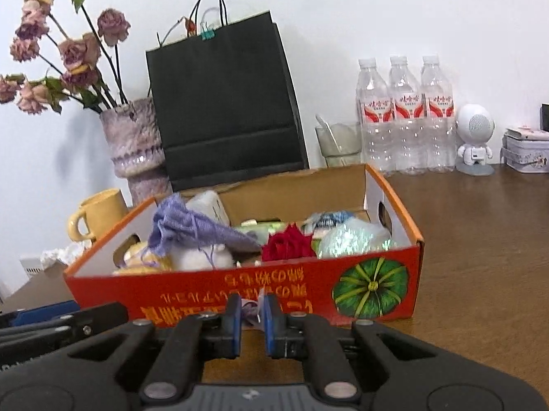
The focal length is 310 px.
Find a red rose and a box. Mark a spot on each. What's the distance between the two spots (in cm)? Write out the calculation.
Red rose: at (288, 244), depth ~ 28.8 cm
Box: at (304, 285), depth ~ 21.6 cm
Difference in the image plane ~ 2.6 cm
Depth difference = 28.8 - 21.6 = 7.2 cm
Straight-line distance = sqrt(difference in the image plane**2 + depth difference**2) = sqrt(2.6**2 + 7.2**2) = 7.7 cm
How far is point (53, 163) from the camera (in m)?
0.784
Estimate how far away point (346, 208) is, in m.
0.417
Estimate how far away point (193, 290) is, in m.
0.235
